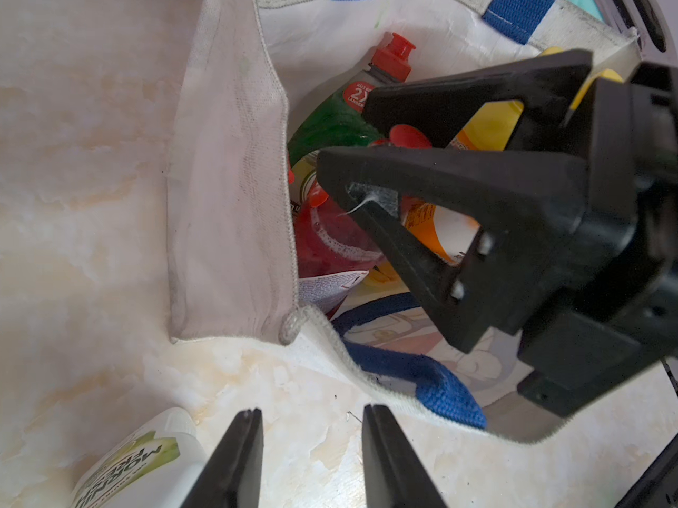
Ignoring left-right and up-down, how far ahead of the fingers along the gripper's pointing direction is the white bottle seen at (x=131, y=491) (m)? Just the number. 0.03
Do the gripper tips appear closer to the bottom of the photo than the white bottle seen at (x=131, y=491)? no
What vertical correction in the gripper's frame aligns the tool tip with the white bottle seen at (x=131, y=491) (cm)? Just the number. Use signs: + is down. 9
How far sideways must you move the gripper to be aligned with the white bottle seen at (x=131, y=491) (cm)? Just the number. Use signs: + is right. -8
